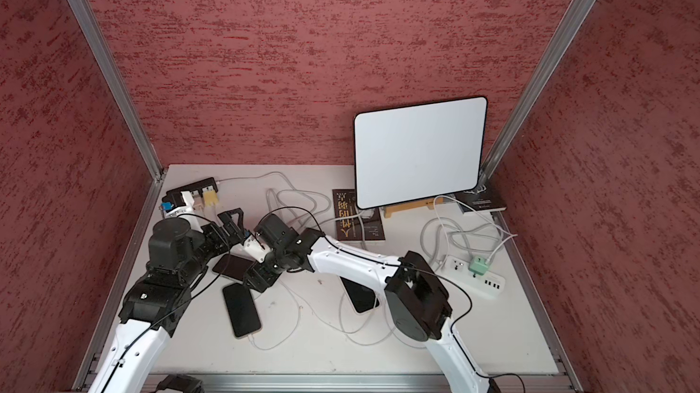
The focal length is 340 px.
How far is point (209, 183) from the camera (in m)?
1.138
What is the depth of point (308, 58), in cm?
93.9
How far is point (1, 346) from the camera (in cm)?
63.4
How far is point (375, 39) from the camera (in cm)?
90.3
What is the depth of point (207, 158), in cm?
123.8
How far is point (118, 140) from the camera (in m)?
1.035
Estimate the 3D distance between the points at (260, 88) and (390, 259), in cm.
67.1
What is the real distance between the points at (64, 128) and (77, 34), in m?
0.245
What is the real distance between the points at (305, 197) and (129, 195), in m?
0.564
